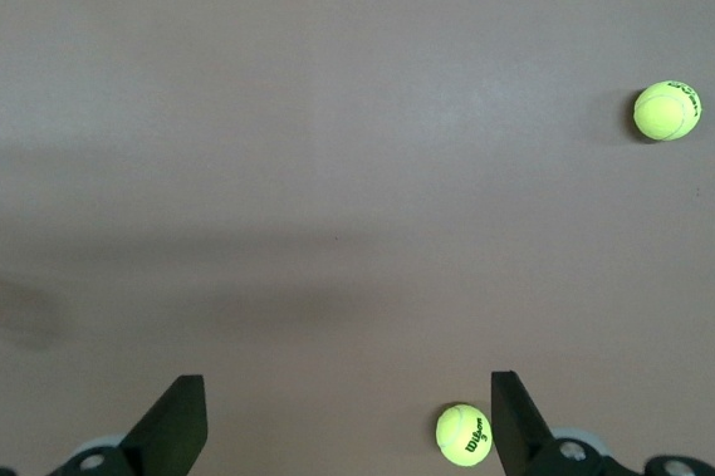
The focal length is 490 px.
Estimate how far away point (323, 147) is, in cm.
59.5
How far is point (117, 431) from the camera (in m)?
0.639
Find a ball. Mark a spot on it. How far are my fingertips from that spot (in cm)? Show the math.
Where the fingertips would meet: pixel (349, 379), depth ~ 16.4 cm
Ball: pixel (667, 107), depth ~ 52.3 cm
Ahead = object depth - fingertip depth = 52.3 - 16.4 = 35.9 cm
Right of the fingertips ~ 32.1 cm
Down from the fingertips ~ -16.3 cm
Straight-line distance = sqrt(ahead**2 + right**2 + down**2) = sqrt(35.9**2 + 32.1**2 + (-16.3)**2) = 50.8 cm
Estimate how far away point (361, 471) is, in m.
0.636
